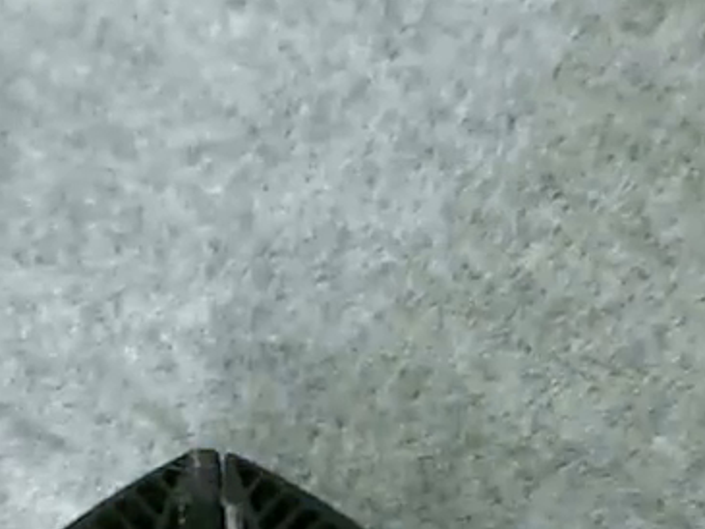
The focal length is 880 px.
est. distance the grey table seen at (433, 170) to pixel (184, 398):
5.0 centimetres
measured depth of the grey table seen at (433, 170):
13.1 centimetres
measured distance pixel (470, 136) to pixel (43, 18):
6.2 centimetres
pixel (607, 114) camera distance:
13.5 centimetres
